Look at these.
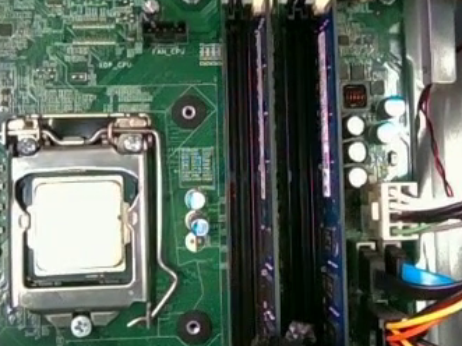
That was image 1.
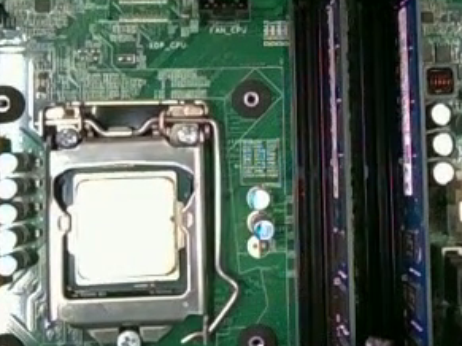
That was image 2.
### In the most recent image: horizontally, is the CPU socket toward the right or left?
left

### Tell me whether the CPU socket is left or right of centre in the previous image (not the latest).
left

